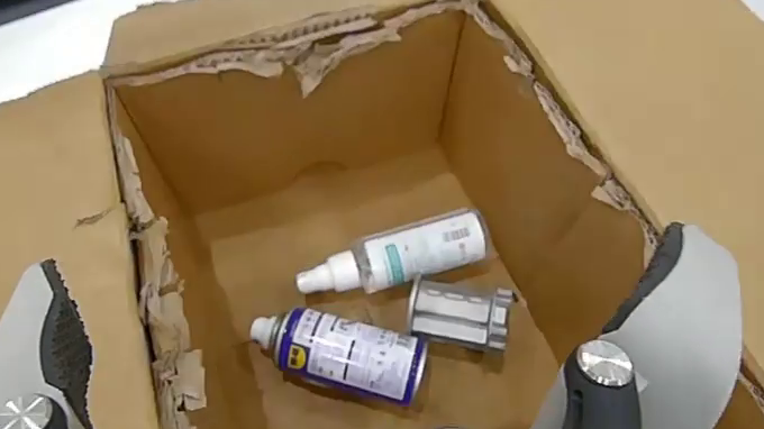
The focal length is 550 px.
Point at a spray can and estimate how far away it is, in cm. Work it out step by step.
Position in the image: (323, 348)
Edge pixels: (250, 330), (422, 374)
Size in pixels = √((422 - 250)² + (374 - 330)²) = 178 px
Actual size ≈ 11.7 cm
Distance from the camera = focal length · actual size / size in pixels = 550 · 11.7 / 178 = 36.2 cm
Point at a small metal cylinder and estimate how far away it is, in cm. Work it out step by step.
Position in the image: (457, 315)
Edge pixels: (408, 307), (510, 321)
Size in pixels = √((510 - 408)² + (321 - 307)²) = 103 px
Actual size ≈ 6.6 cm
Distance from the camera = focal length · actual size / size in pixels = 550 · 6.6 / 103 = 35.2 cm
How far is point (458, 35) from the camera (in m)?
0.362
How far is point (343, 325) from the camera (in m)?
0.350
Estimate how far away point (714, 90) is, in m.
0.276
